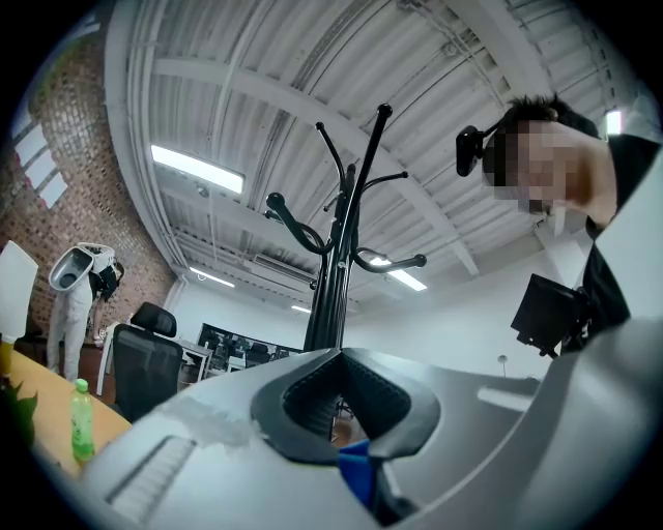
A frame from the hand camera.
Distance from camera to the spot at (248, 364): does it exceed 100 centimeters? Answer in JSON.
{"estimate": true}

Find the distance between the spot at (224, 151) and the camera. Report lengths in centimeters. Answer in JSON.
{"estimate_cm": 136.0}

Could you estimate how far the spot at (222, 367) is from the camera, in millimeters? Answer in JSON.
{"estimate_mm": 3526}

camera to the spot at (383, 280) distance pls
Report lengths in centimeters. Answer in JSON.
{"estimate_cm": 325.7}

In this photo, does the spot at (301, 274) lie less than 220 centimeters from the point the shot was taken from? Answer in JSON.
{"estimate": false}

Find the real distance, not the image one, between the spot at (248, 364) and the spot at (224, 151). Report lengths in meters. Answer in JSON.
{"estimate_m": 3.285}

